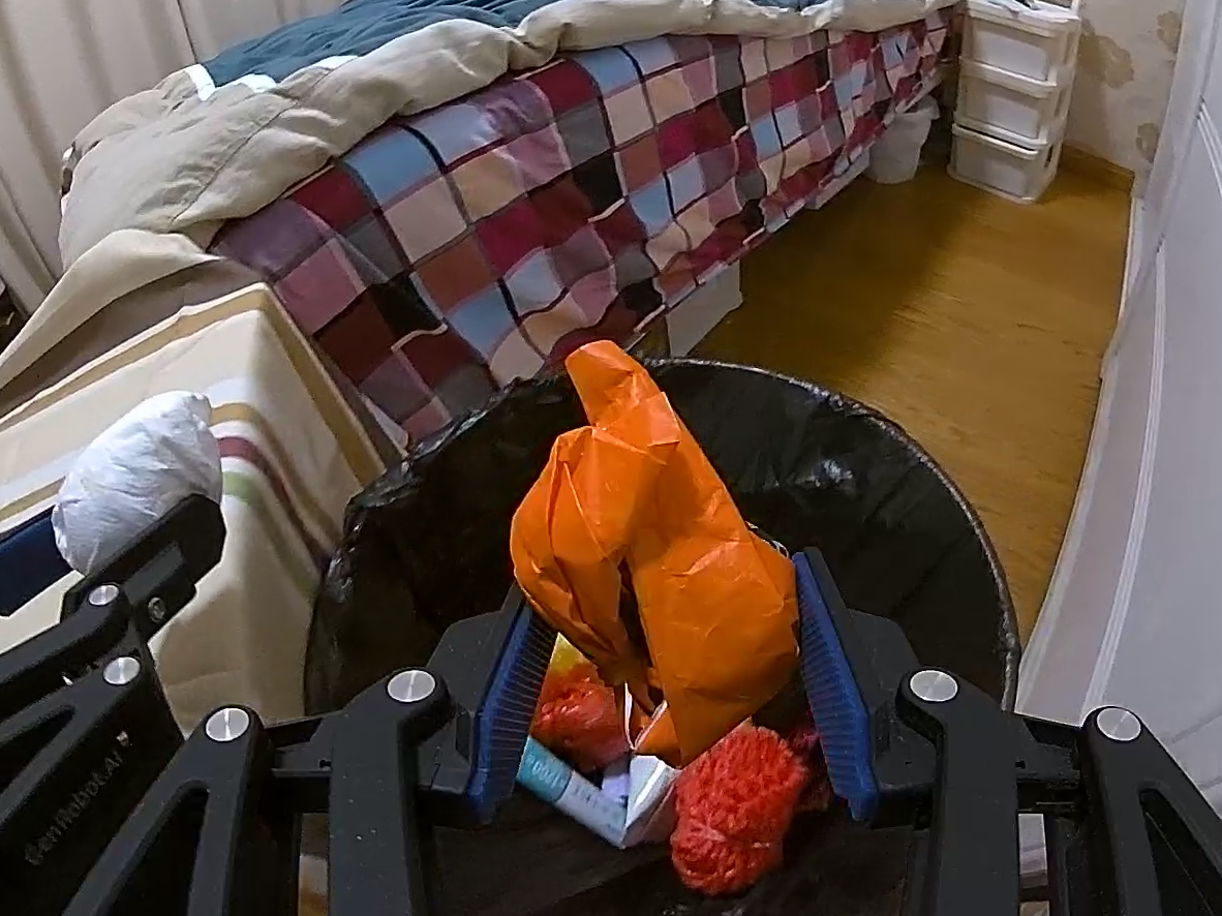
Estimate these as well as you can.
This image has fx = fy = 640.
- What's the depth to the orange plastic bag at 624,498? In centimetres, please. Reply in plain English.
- The orange plastic bag at 624,498 sits 9.3 centimetres from the camera.
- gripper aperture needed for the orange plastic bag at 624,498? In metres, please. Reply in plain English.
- The width of the orange plastic bag at 624,498 is 0.034 metres.
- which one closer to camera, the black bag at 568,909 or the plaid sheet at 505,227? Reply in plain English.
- Of the black bag at 568,909 and the plaid sheet at 505,227, the shallower in depth is the black bag.
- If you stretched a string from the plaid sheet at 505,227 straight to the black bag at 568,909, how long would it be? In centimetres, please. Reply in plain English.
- The actual distance between the plaid sheet at 505,227 and the black bag at 568,909 is close to 53.6 centimetres.
